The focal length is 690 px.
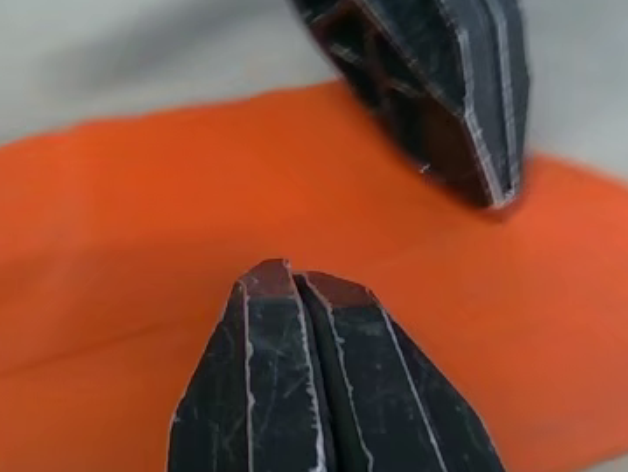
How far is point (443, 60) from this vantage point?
10.6 cm

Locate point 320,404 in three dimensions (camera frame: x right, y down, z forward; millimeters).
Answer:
(1, 16, 67)

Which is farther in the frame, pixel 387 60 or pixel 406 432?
pixel 387 60

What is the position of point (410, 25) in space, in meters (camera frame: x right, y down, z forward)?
(0.014, -0.032, 0.104)

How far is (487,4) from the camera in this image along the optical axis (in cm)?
10.5

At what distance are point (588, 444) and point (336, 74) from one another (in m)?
0.072

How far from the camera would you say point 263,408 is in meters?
0.065

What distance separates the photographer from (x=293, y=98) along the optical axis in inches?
5.14

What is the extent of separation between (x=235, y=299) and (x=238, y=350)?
1.1 centimetres

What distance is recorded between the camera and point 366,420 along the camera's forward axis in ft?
0.212

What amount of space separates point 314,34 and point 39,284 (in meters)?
0.064

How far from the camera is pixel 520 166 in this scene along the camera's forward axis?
4.45 inches

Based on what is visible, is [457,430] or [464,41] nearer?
[457,430]

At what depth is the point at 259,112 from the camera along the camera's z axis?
0.128 meters

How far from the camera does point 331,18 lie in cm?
11.7

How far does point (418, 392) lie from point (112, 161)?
0.072m

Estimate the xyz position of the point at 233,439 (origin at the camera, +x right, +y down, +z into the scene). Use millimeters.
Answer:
(-7, 18, 62)

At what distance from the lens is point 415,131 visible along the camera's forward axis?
0.386 feet

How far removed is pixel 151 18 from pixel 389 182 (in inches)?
2.37

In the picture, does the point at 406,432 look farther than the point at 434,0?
No
